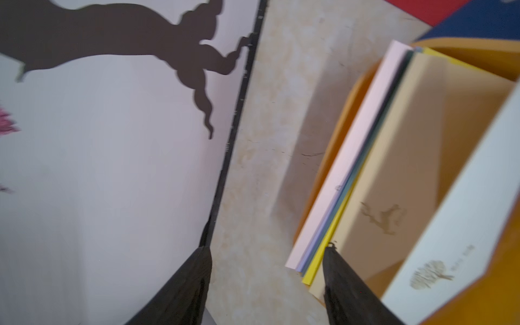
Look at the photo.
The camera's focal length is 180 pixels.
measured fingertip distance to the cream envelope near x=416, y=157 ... 12.0 cm
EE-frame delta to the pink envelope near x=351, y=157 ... 7.7 cm right; 1.7 cm up; 7.6 cm forward
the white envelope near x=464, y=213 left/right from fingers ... 12.1 cm right
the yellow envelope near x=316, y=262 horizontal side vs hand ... right
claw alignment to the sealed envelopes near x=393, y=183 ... 9.7 cm right; 1.1 cm up
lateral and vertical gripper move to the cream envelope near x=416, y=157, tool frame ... 10.6 cm right; 3.1 cm up
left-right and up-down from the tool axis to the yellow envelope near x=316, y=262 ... 5.5 cm right; 8.5 cm down
